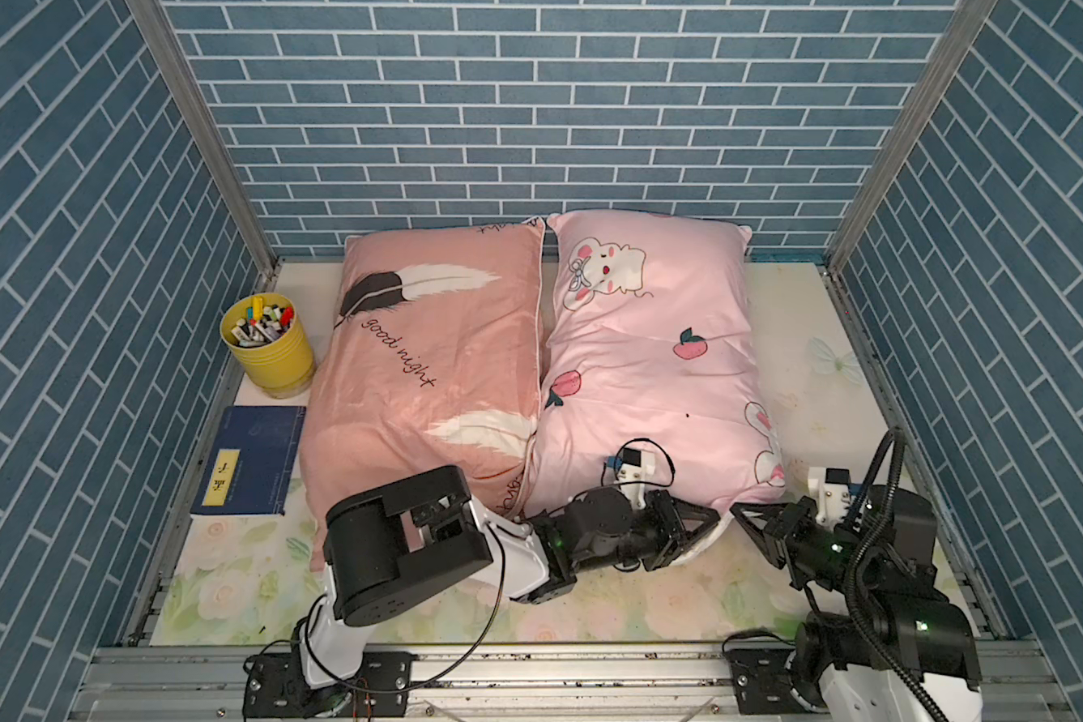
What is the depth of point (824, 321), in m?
1.16
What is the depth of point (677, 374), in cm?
91.4
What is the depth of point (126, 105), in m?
0.84
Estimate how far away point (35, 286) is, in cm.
68.0
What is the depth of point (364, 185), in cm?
112.8
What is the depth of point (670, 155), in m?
1.08
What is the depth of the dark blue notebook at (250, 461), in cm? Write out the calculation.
Edges: (209, 452), (291, 470)
Physical span: about 13.4 cm
Apparent span = sqrt((291 - 209)^2 + (470 - 452)^2) = 84 px
Focal length: about 600 px
Depth = focal length * physical span / apparent span = 600 * 13.4 / 84 = 95.7 cm
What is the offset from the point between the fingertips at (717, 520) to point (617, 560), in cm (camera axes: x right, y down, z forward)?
-13.8, 3.0, -5.3
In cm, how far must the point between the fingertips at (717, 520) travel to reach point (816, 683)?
19.7
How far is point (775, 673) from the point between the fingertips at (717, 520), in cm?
19.8
